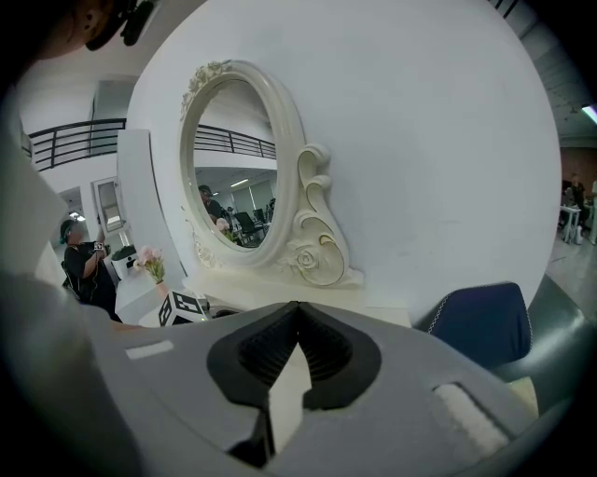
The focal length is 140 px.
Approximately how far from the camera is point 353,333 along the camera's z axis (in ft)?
0.216

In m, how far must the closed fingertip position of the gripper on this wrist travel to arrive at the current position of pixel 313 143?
0.229

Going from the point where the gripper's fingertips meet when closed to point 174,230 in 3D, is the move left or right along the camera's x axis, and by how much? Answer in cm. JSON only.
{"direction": "left", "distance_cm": 52.2}

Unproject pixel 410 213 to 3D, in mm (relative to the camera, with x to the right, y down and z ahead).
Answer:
(173, -35, 185)

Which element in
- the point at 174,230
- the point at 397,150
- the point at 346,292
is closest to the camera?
the point at 397,150

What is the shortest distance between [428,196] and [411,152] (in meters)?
0.069

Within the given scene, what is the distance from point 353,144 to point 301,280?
319mm

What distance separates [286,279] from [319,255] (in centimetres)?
13.7

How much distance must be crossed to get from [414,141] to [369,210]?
0.125 metres

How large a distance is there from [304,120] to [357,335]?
0.910 feet

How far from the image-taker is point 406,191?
6.95 inches

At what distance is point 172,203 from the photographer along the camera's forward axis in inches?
16.64

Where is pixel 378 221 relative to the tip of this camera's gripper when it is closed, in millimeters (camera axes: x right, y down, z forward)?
(135, -78, 107)

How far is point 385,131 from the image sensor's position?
0.511 ft

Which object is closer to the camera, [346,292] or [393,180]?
[393,180]

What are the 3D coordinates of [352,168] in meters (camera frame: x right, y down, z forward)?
(0.080, -0.105, 0.198)

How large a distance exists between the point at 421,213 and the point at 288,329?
23.7cm

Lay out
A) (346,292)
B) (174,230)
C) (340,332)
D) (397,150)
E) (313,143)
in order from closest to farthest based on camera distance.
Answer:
(340,332)
(397,150)
(313,143)
(346,292)
(174,230)

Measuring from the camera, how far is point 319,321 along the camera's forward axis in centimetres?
8.1

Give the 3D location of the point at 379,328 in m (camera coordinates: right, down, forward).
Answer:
(0.046, 0.053, 0.067)

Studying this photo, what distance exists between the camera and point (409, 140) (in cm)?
14.5

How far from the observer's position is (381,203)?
201mm

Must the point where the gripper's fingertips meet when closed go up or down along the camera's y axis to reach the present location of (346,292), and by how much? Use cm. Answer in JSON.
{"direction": "down", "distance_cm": 7.8}

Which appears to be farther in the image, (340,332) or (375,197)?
(375,197)

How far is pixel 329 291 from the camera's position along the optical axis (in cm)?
33.1

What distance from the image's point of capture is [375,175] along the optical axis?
18.8 centimetres

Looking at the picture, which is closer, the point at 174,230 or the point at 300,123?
the point at 300,123
